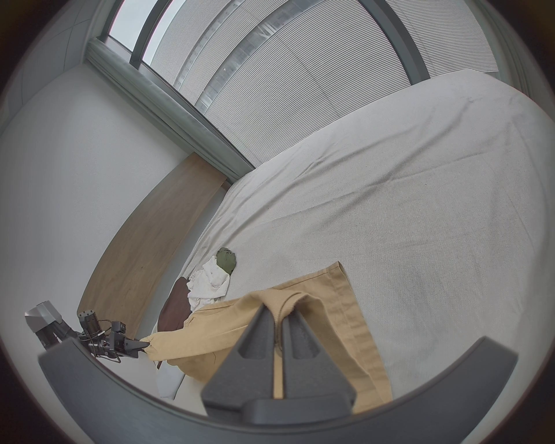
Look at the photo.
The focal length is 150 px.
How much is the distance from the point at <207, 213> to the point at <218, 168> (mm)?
Roughly 417 millimeters in a straight line.
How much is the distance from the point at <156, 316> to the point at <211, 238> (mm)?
Roughly 643 millimeters in a straight line.
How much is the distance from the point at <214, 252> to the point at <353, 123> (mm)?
Roughly 837 millimeters in a straight line.
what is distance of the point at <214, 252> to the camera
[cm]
Estimated at 63.9 centimeters.
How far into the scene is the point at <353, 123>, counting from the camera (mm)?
The camera is 531 millimeters from the point at <353, 123>.
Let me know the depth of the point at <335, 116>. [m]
0.786 meters or so.
